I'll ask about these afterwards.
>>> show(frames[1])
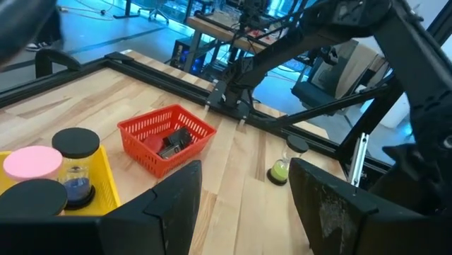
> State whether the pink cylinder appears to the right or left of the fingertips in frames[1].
left
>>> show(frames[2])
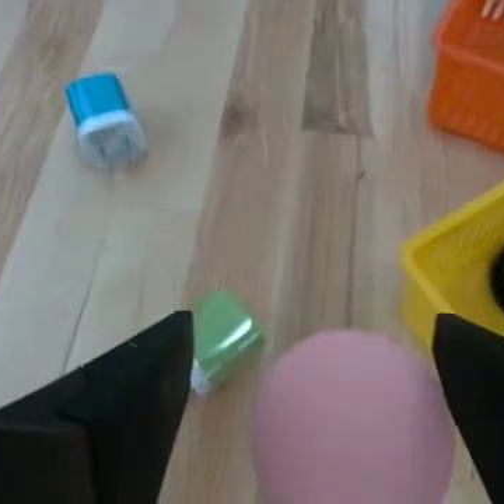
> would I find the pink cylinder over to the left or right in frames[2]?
right
